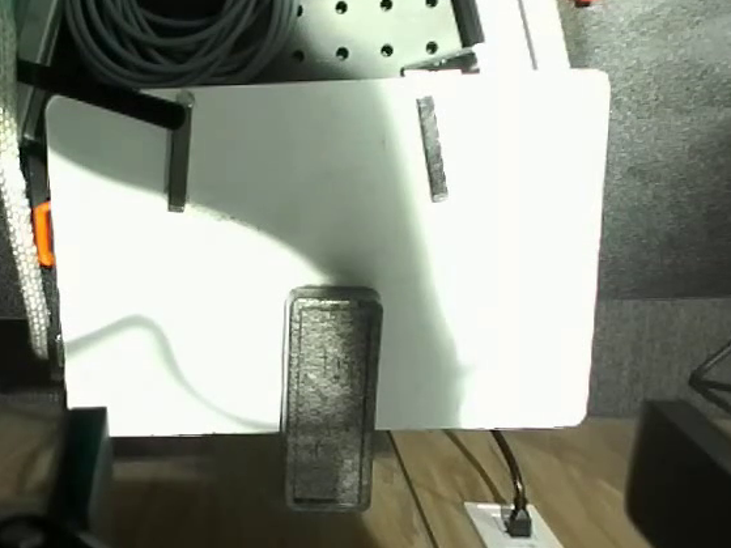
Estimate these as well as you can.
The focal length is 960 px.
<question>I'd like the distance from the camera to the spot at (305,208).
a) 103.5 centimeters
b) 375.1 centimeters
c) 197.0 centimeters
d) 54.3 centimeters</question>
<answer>d)</answer>
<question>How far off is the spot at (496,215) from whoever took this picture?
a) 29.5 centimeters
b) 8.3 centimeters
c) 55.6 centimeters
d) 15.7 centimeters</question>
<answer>c)</answer>
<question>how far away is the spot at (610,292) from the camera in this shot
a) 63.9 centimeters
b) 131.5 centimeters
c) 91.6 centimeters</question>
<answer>a)</answer>
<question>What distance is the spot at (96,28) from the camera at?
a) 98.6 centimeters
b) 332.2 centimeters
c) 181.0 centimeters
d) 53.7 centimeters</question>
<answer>d)</answer>
